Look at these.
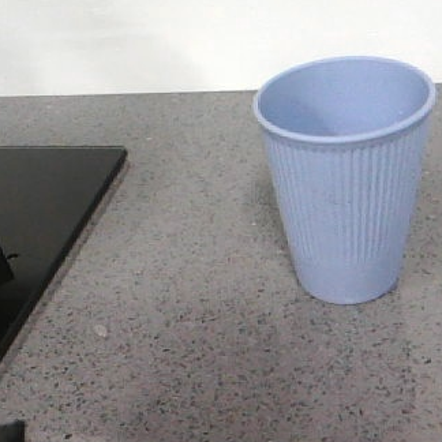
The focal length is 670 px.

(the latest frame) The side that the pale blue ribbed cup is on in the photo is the right.
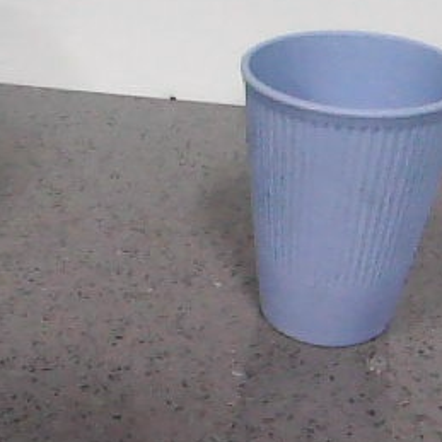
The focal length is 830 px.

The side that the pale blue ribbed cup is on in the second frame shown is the right.
